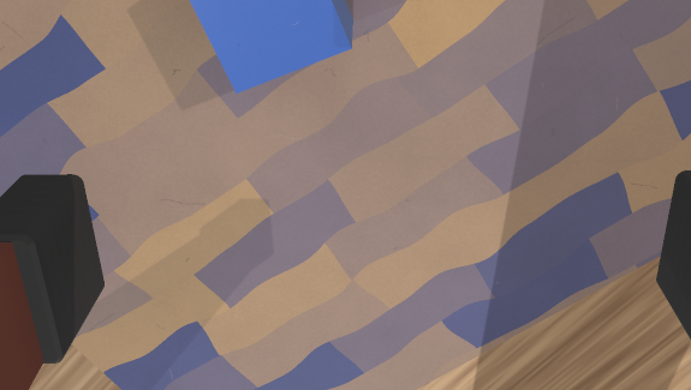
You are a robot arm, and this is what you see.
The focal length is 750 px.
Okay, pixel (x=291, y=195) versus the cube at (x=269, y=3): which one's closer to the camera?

the cube at (x=269, y=3)

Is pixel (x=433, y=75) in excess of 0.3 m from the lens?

no

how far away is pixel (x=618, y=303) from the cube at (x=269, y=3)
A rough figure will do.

0.15 m

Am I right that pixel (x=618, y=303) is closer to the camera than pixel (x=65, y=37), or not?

no

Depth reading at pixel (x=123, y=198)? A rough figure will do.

0.23 m

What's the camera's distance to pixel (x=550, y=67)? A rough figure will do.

0.21 m

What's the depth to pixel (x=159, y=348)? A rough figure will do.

0.25 m

